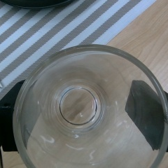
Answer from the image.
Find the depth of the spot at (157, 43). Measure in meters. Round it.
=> 0.22 m
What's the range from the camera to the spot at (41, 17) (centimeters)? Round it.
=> 22 cm
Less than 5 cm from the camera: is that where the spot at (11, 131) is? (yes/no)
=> no
